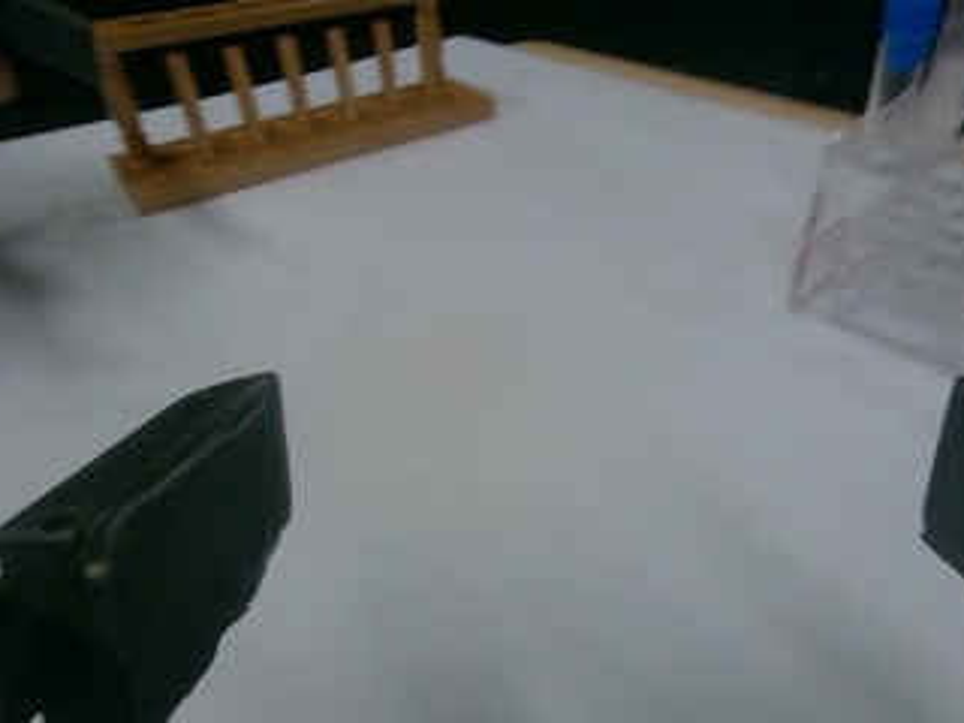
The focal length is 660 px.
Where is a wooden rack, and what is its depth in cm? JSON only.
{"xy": [179, 173], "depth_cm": 37.3}
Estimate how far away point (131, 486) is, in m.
0.061
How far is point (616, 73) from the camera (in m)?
0.628
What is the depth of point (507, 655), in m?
0.163
